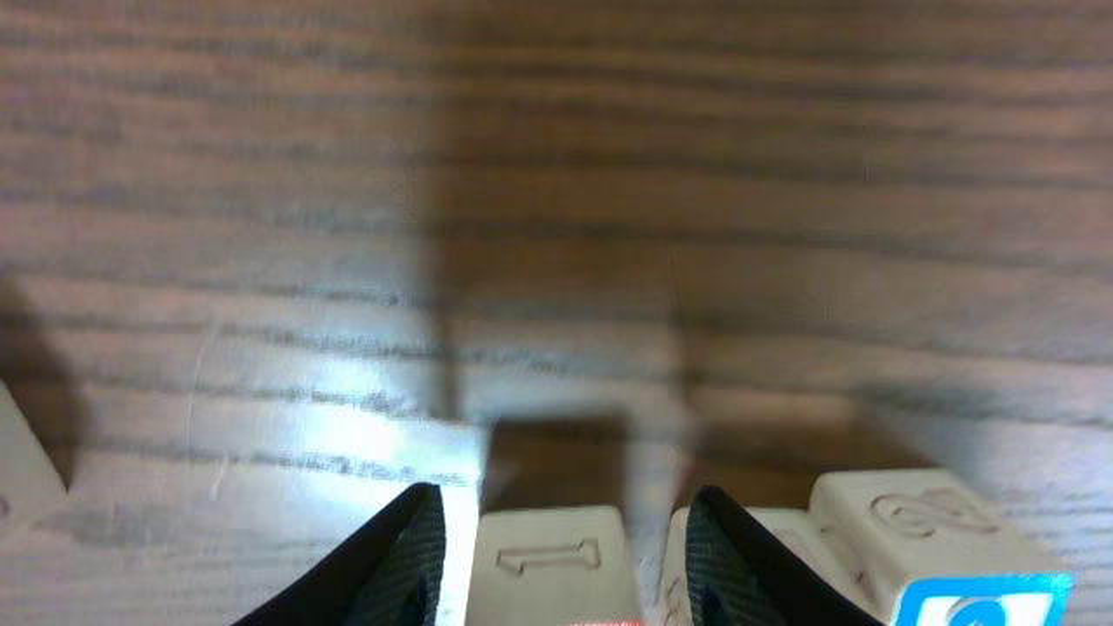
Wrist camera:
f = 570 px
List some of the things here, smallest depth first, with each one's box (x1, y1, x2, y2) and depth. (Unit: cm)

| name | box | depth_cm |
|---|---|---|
| white block | [810, 470, 1073, 626] | 9.7 |
| white block | [466, 506, 642, 626] | 9.8 |
| white block | [0, 384, 64, 543] | 10.2 |
| white block | [657, 508, 692, 626] | 10.9 |

